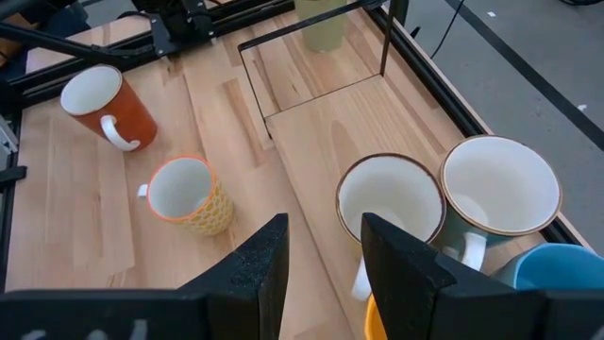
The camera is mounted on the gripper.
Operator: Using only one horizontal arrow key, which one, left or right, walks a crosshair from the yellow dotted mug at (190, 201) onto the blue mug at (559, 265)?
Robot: right
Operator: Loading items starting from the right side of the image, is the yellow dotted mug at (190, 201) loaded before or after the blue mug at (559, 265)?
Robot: after
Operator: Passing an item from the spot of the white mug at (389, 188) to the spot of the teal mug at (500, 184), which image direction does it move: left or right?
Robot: right
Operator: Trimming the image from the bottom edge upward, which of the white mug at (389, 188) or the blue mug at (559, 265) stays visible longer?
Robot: the white mug
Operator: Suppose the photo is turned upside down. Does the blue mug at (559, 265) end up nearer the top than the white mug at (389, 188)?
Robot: yes
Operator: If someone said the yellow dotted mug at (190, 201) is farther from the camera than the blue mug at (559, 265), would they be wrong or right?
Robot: right
